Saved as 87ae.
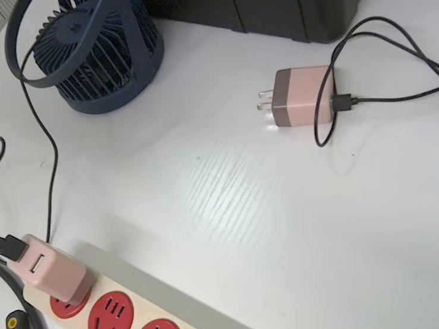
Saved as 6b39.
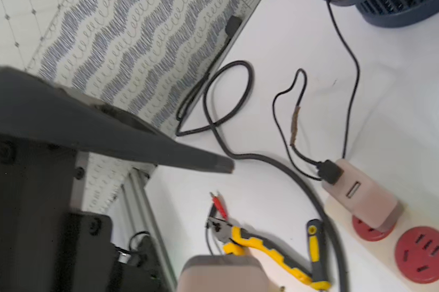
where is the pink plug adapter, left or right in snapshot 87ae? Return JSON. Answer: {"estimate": "left"}
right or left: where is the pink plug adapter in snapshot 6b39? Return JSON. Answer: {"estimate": "right"}
